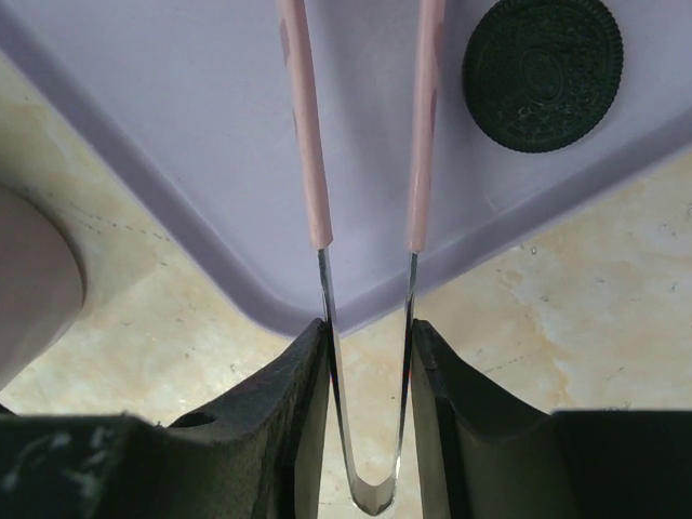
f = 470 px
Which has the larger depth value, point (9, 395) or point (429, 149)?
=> point (9, 395)
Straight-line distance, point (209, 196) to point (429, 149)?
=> 0.086 m
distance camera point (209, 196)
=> 0.184 m
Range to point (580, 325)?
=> 0.181 m
